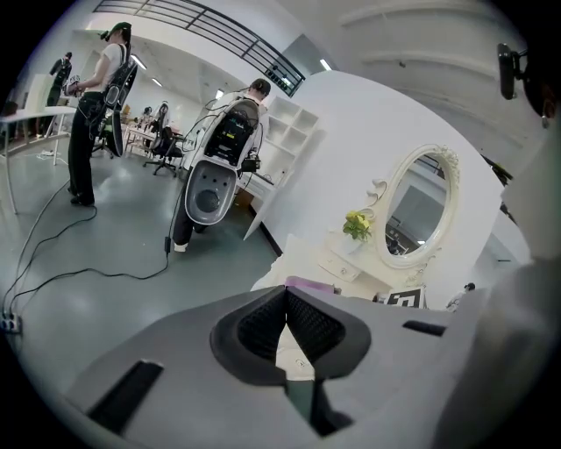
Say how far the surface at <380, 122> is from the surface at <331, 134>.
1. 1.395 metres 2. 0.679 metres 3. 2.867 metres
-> 2
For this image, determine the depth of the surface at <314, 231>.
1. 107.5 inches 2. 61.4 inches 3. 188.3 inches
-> 2
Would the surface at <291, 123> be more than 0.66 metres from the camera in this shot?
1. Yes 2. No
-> 1
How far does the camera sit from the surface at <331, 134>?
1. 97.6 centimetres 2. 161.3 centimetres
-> 2
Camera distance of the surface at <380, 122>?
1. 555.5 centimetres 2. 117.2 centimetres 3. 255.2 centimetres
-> 2
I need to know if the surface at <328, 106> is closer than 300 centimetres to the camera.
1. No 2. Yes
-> 2
